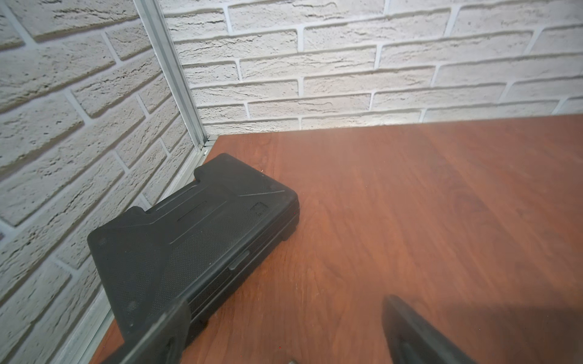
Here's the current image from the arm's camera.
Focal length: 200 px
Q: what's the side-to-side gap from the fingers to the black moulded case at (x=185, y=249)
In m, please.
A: Left 0.119 m
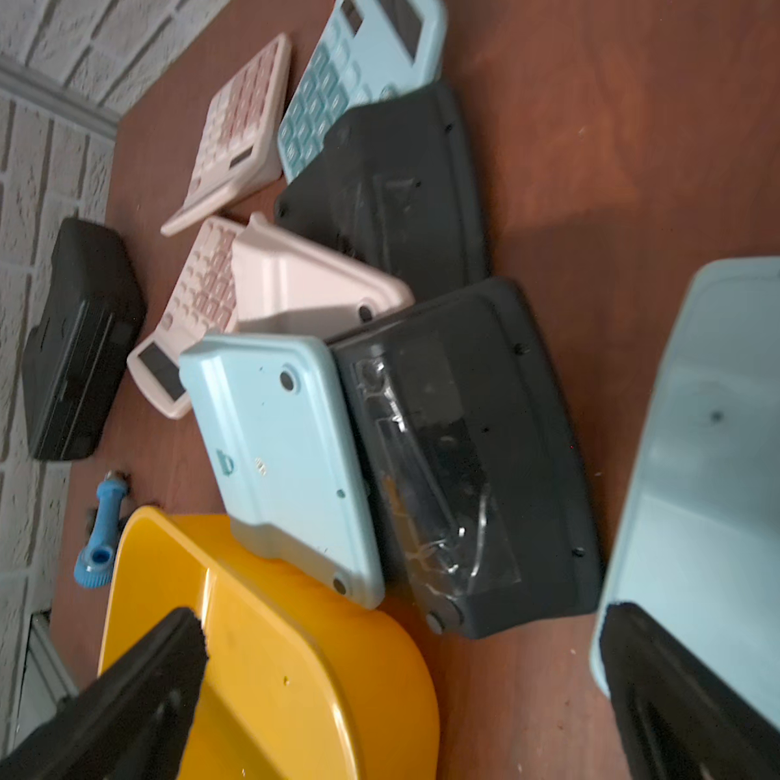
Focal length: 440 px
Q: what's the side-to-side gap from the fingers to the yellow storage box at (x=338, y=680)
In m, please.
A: Left 0.026 m
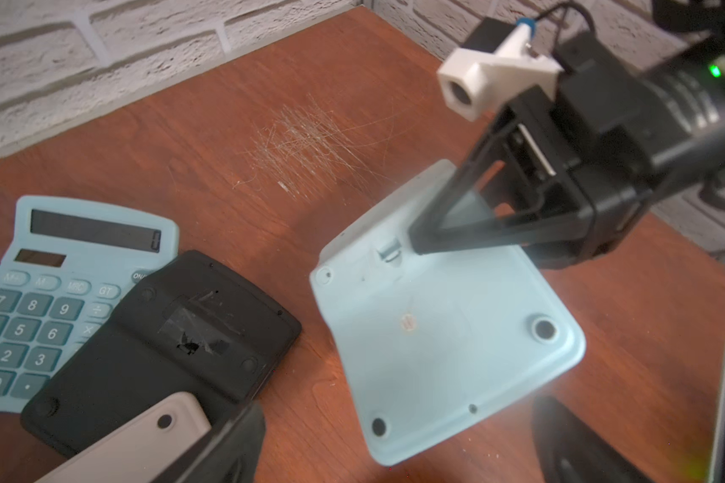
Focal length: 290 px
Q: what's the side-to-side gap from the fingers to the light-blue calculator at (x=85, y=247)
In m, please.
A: Left 0.251 m
